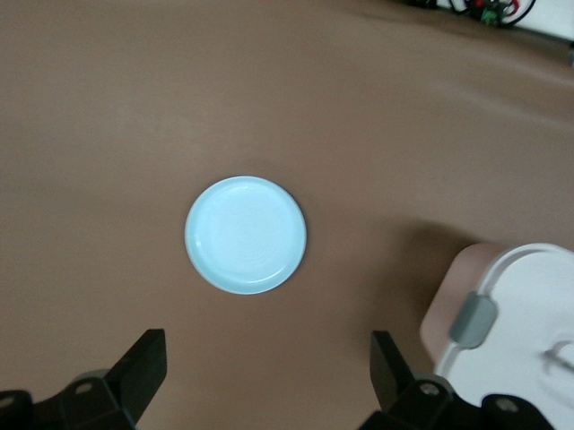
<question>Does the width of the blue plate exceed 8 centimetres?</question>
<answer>Yes.</answer>
